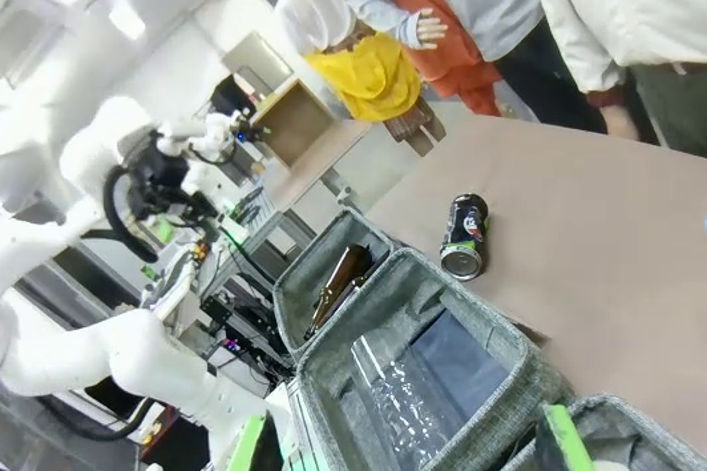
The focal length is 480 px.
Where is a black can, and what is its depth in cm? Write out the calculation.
Position in the image: (465, 237)
Edge pixels: (445, 235), (485, 238)
Apparent size = √((485 − 445)² + (238 − 235)²) = 40 px
Actual size ≈ 5.5 cm
Depth = focal length × actual size / apparent size = 480 × 5.5 / 40 = 66.0 cm
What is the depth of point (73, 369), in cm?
73.2
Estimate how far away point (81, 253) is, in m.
4.684
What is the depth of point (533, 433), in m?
0.403
